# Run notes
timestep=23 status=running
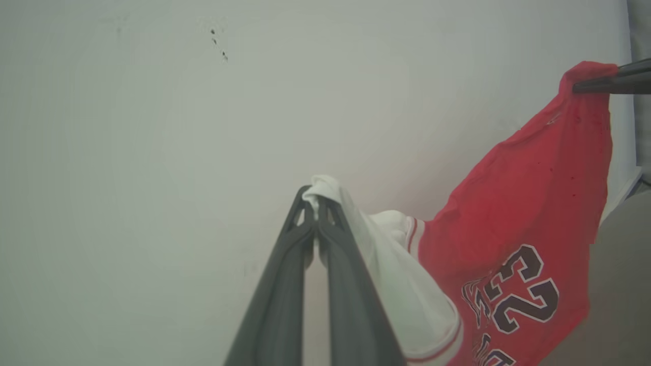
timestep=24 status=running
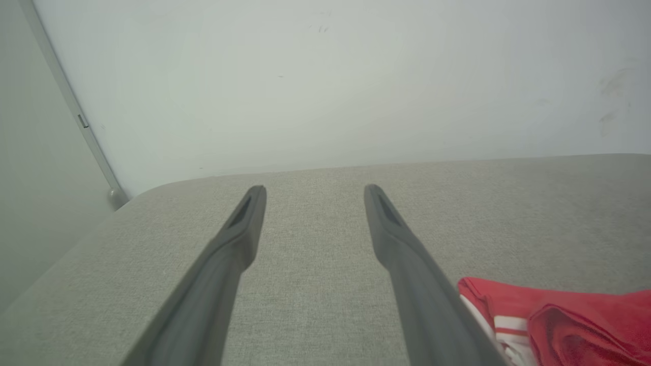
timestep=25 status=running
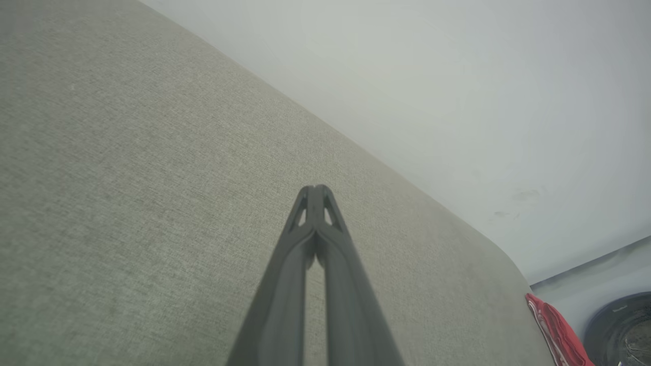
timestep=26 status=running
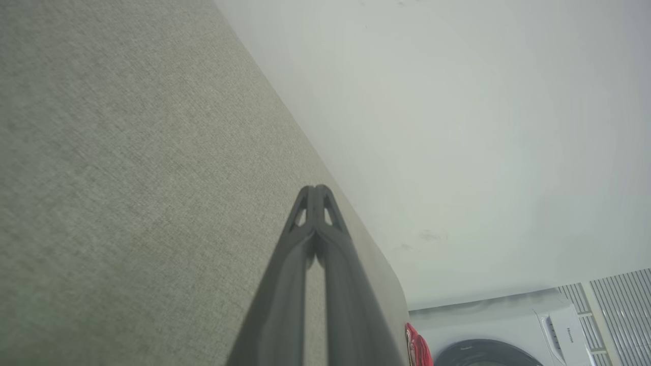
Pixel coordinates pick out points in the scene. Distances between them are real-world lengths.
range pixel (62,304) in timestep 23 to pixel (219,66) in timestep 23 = 336 millimetres.
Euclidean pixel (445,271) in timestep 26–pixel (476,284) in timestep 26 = 181 millimetres.
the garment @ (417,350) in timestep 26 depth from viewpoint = 544 millimetres.
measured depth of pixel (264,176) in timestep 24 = 481 millimetres.
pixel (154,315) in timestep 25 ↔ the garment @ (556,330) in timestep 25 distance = 637 millimetres.
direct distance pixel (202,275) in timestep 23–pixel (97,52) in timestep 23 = 295 millimetres.
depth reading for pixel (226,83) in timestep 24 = 611 millimetres.
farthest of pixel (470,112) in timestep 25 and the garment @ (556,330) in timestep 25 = Pixel (470,112) in timestep 25.
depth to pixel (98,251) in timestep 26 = 129 millimetres.
